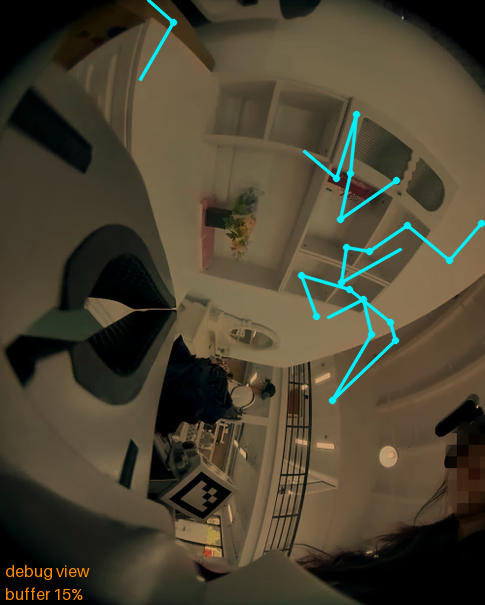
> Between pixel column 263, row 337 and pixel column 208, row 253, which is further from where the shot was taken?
pixel column 263, row 337
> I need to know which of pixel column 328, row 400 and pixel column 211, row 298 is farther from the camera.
pixel column 328, row 400
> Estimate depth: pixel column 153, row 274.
roughly 0.08 meters
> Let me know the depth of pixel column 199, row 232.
roughly 0.72 meters
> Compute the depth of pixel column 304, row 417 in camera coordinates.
roughly 3.63 meters
